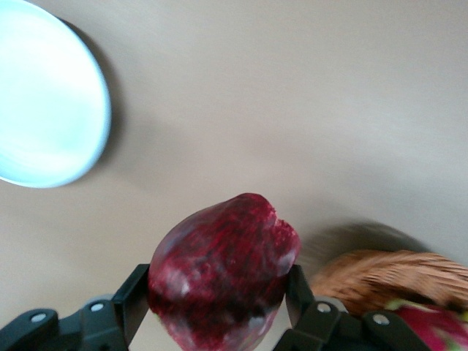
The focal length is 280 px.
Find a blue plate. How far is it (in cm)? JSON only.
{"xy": [54, 93], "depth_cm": 32.0}
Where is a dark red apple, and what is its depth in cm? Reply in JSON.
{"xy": [220, 267], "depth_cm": 12.2}
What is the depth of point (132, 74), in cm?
31.7
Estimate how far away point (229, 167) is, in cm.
34.6
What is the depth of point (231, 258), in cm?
12.5
